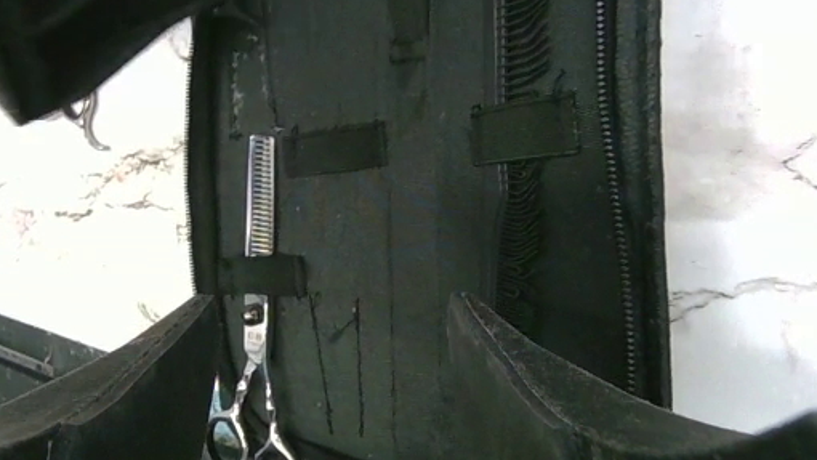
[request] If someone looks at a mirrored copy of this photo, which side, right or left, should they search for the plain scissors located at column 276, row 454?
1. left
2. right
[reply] 2
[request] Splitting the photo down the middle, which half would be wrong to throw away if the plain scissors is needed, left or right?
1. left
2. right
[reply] 1
